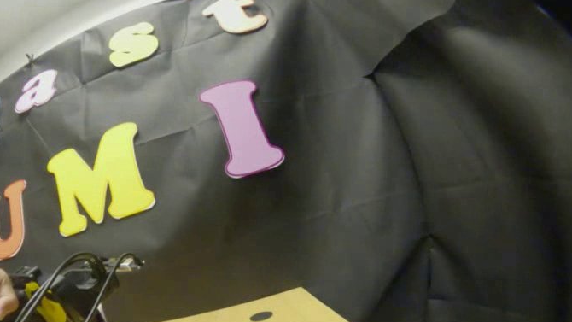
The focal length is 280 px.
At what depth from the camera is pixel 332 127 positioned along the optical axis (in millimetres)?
727

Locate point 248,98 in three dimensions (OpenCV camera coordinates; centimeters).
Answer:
(-9.5, -19.6, 73.3)

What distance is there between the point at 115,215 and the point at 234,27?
2.695 feet

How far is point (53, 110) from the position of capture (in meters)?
0.772

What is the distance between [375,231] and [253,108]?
46.9cm

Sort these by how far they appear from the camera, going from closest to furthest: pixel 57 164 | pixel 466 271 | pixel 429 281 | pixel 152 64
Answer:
pixel 466 271 → pixel 429 281 → pixel 57 164 → pixel 152 64

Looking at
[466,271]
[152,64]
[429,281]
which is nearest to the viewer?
[466,271]

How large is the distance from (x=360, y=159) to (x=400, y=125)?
0.154 meters

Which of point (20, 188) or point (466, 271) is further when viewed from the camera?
point (20, 188)

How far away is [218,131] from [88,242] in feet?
1.733

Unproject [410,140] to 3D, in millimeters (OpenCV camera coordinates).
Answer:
(313, -75, 646)

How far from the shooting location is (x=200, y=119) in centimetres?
73.8

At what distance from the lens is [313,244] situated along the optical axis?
0.667m

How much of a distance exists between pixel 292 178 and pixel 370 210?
214 millimetres

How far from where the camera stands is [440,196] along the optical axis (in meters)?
0.575

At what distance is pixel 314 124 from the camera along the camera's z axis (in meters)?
0.734

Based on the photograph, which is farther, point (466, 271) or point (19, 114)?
point (19, 114)

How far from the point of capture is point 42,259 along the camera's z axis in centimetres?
56.2

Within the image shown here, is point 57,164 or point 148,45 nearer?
point 57,164

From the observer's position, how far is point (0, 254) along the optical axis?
1.757ft

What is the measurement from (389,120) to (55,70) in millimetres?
1306

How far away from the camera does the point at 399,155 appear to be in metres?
0.679

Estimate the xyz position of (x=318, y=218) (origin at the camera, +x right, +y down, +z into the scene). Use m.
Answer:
(0.083, 0.160, 0.678)
